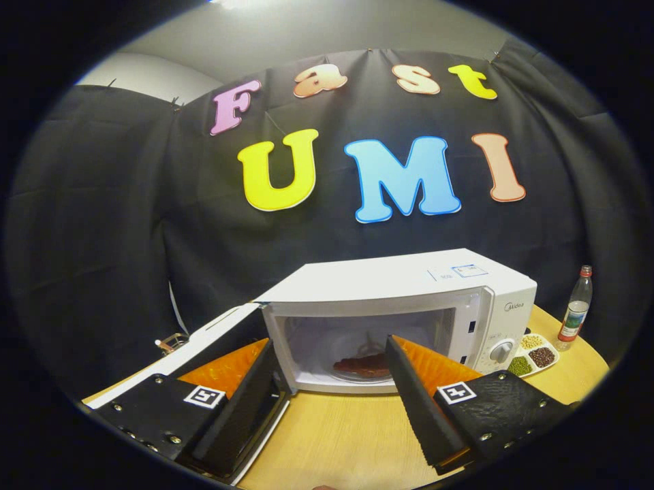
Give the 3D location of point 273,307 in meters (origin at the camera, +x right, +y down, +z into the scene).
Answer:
(-0.070, 0.093, 0.273)

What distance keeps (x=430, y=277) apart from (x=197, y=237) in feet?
2.720

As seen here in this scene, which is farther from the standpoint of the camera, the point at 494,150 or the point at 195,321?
the point at 195,321

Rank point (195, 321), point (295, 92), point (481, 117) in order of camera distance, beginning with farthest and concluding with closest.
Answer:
point (195, 321), point (295, 92), point (481, 117)

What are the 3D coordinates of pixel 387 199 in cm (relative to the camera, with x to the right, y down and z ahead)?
(18.3, -16.0, 65.1)

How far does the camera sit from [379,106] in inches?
24.54

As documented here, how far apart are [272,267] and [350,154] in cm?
50.0

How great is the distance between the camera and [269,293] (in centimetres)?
30.8

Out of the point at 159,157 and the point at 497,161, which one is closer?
the point at 497,161

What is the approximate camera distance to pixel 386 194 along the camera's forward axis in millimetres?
651

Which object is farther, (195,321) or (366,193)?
(195,321)

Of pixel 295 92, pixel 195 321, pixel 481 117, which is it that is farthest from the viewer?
pixel 195 321

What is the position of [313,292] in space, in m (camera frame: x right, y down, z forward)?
(-0.019, 0.071, 0.287)

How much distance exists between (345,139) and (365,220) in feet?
1.040

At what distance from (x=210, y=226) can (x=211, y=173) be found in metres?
0.249

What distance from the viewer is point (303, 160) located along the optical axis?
69.6cm

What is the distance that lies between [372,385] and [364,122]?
0.817m

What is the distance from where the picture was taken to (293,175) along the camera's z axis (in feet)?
2.324

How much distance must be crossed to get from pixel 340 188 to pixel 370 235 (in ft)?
0.630

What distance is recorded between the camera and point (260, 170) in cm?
73.0

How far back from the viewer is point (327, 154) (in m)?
0.678

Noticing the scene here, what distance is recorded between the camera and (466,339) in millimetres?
222

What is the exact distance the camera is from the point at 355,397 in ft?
0.962
